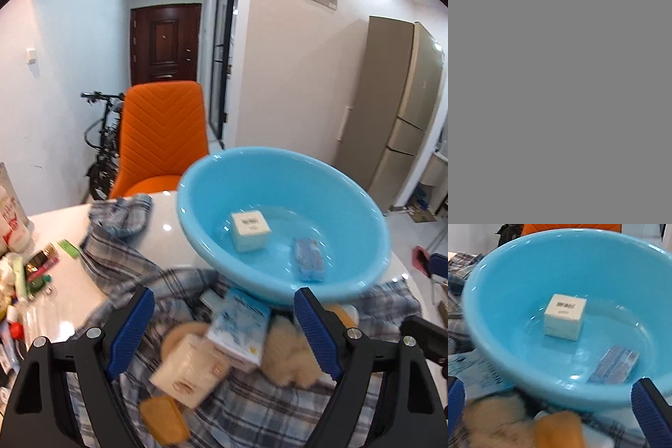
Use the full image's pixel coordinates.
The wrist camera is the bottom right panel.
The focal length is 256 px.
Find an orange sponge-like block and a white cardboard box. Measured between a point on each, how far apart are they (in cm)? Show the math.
Orange sponge-like block: at (560, 444), depth ≈ 21.5 cm
White cardboard box: at (566, 316), depth ≈ 35.4 cm
Offset across the image ≈ 11.7 cm
Depth offset = 35.4 - 21.5 = 13.9 cm
Distance = sqrt(offset across the image^2 + depth offset^2) = sqrt(11.7^2 + 13.9^2) = 18.2 cm
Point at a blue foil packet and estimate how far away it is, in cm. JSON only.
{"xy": [614, 364], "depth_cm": 31.9}
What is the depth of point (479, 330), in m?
0.231
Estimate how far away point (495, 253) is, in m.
0.342
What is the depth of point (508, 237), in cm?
168.9
